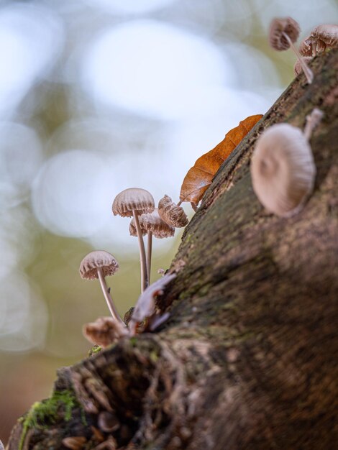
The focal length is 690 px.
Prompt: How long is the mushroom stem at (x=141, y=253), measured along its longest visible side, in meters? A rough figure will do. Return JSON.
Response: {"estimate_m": 0.03}

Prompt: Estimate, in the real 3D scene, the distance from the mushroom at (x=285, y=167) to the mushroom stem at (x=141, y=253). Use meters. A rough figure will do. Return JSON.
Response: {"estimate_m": 0.09}

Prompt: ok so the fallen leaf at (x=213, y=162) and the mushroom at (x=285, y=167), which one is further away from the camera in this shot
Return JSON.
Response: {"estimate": "fallen leaf"}

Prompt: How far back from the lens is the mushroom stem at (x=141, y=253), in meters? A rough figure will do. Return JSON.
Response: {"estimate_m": 0.23}

